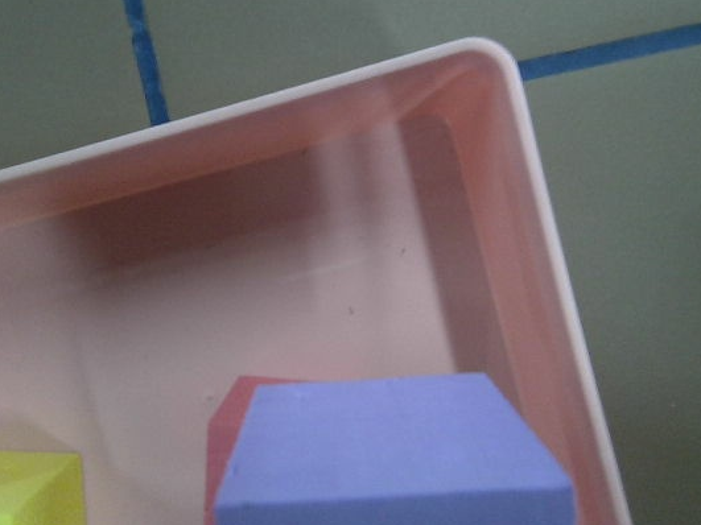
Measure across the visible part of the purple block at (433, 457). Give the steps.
Physical size ≈ 5.9 cm
Opposite edges: (231, 457), (553, 457)
Apparent size = 553 − 231 = 322 px
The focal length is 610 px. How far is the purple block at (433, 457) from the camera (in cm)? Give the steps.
Depth = focal length × physical size / apparent size = 610 × 5.9 / 322 = 11.2 cm
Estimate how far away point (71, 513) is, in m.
0.310
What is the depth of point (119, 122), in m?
0.311
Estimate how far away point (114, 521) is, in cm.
32.3
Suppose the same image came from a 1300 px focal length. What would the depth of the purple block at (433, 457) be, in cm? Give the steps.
Depth = focal length × physical size / apparent size = 1300 × 5.9 / 322 = 23.8 cm
